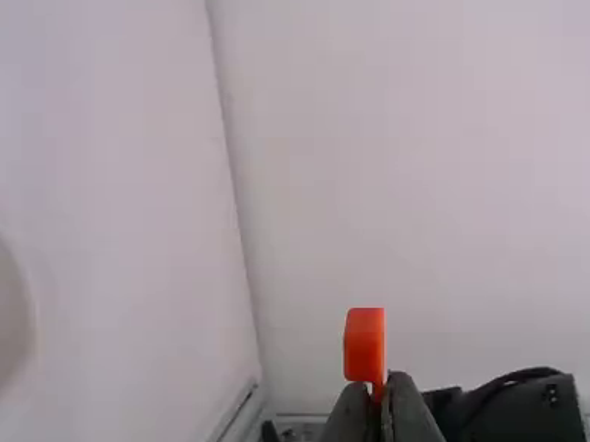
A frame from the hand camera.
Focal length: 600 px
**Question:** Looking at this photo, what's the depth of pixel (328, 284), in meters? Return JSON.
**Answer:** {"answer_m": 1.007}

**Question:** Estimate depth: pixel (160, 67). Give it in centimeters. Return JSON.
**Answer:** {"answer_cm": 81.2}

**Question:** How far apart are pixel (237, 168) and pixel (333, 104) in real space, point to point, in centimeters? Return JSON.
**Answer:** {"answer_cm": 19.8}

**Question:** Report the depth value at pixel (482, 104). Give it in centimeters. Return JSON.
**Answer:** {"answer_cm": 85.3}

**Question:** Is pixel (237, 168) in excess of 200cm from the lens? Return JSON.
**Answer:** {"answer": false}

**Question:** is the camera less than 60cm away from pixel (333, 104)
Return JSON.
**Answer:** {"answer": false}

